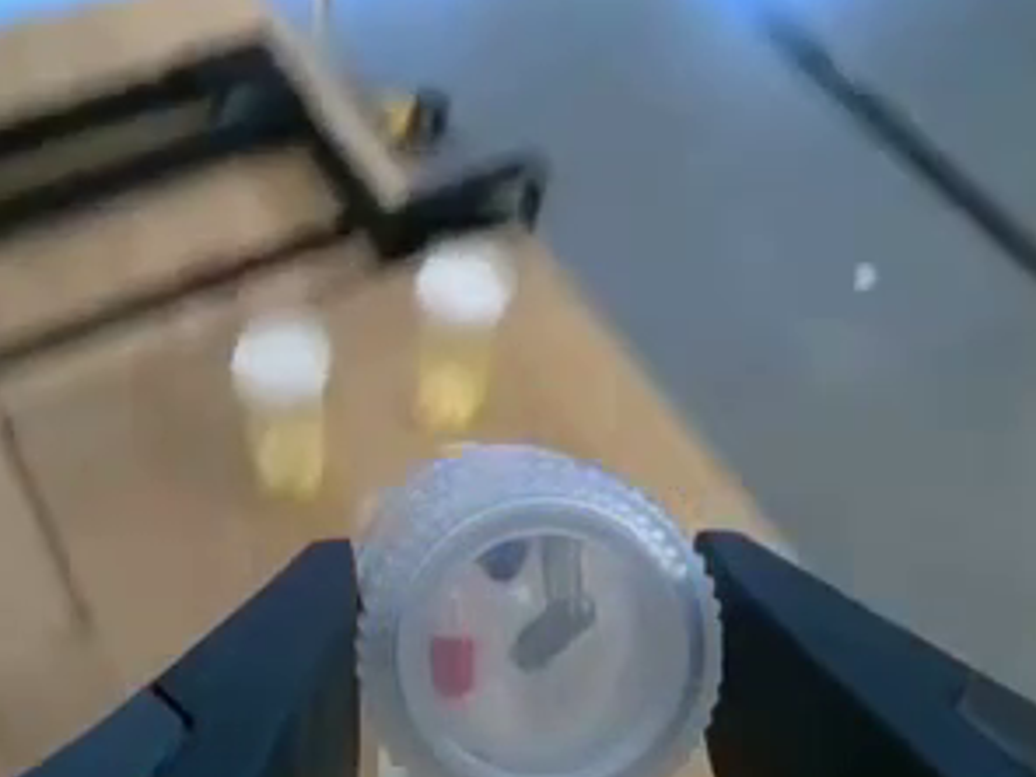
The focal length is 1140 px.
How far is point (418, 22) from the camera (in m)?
2.11
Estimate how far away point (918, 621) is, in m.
1.43
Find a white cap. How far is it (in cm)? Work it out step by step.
Position in the image: (278, 365)
Edges: (232, 358), (330, 358)
Size in the image = 330 - 232 = 98 px
Physical size ~ 2.7 cm
Depth = focal length * physical size / size in the image = 1140 * 2.7 / 98 = 31.4 cm
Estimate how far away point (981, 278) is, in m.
1.81
